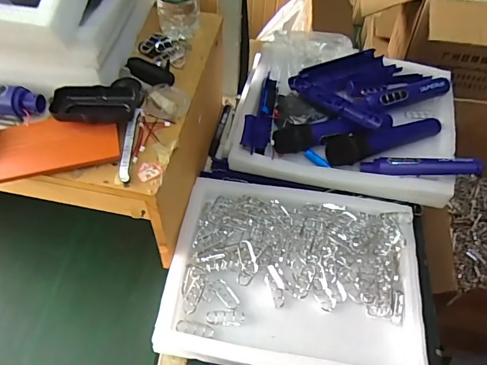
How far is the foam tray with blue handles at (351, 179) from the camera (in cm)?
76.1
